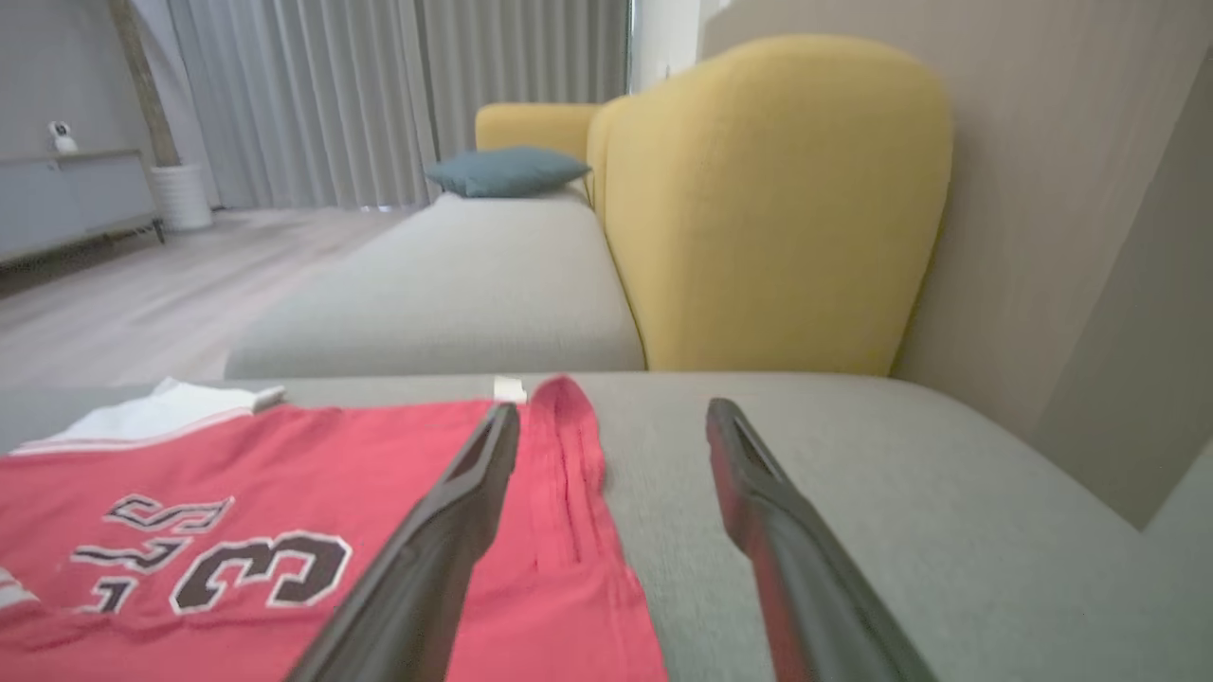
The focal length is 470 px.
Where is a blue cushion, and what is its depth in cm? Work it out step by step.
Pixel: (515, 171)
Endpoints: (433, 181), (585, 164)
Apparent size = √((585 − 433)² + (181 − 164)²) = 153 px
Actual size ≈ 55.5 cm
Distance = focal length × actual size ÷ apparent size = 470 × 55.5 ÷ 153 = 170.5 cm
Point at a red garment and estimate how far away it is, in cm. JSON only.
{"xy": [208, 533], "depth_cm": 25.2}
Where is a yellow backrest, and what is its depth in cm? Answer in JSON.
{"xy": [772, 192], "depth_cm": 47.9}
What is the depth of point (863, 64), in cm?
45.1
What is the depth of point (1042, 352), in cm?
42.7
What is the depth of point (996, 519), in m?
0.285
